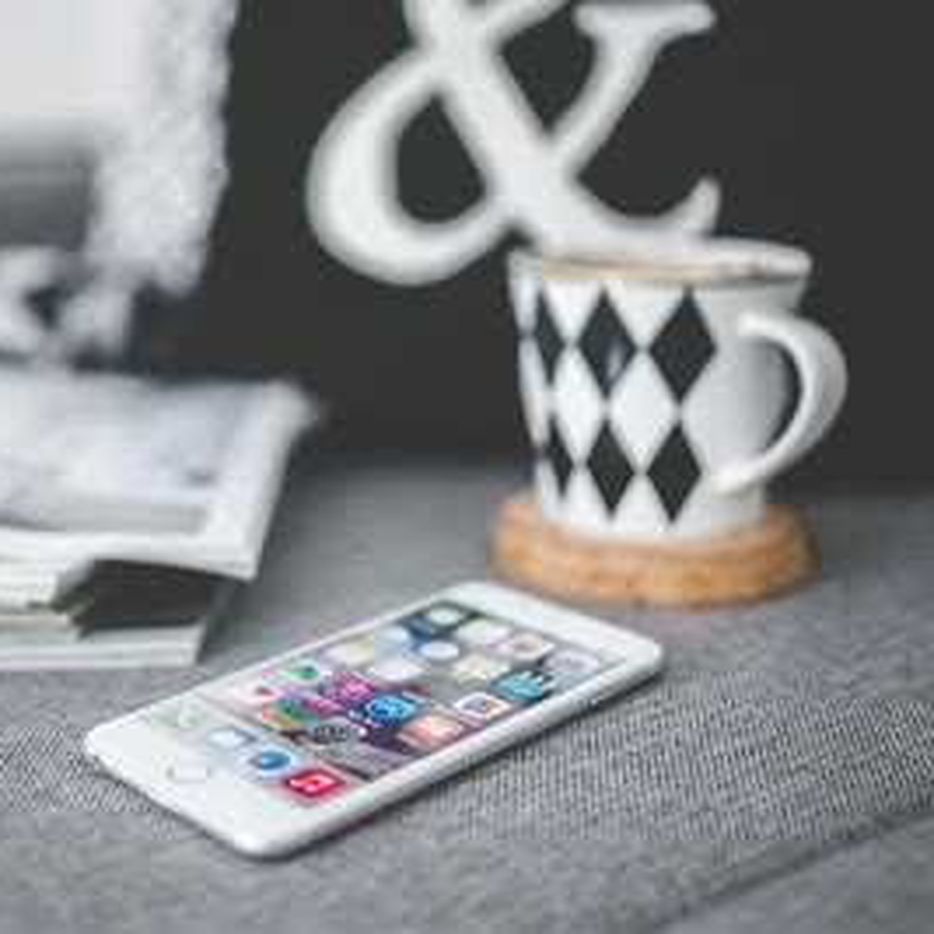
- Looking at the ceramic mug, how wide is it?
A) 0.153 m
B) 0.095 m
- B) 0.095 m
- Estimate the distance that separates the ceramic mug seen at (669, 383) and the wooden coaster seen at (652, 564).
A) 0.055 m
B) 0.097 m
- A) 0.055 m
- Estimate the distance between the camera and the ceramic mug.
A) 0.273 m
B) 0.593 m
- B) 0.593 m
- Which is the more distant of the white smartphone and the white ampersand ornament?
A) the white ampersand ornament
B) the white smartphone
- A) the white ampersand ornament
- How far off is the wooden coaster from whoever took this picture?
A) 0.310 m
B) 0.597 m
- B) 0.597 m
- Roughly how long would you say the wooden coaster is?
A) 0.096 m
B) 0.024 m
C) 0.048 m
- A) 0.096 m
